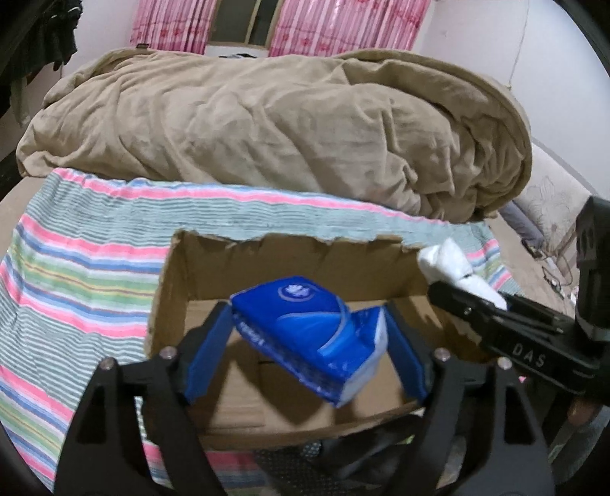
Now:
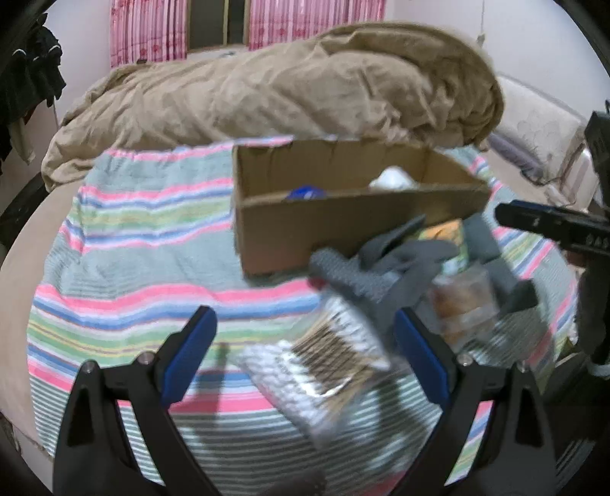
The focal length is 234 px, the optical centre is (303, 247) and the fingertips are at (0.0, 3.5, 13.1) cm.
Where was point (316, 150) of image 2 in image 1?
[299, 253]
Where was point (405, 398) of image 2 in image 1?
out of view
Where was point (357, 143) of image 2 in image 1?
[362, 246]
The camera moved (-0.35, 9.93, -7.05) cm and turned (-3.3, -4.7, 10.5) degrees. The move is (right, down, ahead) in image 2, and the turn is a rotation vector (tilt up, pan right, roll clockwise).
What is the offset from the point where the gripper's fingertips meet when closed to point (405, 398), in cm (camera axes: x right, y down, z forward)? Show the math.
In image 1: out of view, so can't triangulate
Estimated depth ≈ 11.7 cm
Right of the camera ≈ 6.6 cm
Down from the camera ≈ 9.8 cm
Offset = (right, down, depth) - fingertips = (6.6, 9.8, 11.7) - (0.0, 3.5, 13.1) = (6.6, 6.3, -1.4) cm
Would closing now pinch that exact spot? no
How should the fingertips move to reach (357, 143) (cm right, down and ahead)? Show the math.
In image 1: (362, 246)
Lens distortion: too large to triangulate
Estimated depth ≈ 24.7 cm
Right of the camera ≈ 6.3 cm
Down from the camera ≈ -12.0 cm
Offset = (right, down, depth) - fingertips = (6.3, -12.0, 24.7) - (0.0, 3.5, 13.1) = (6.3, -15.5, 11.6) cm
Would closing now pinch that exact spot? no
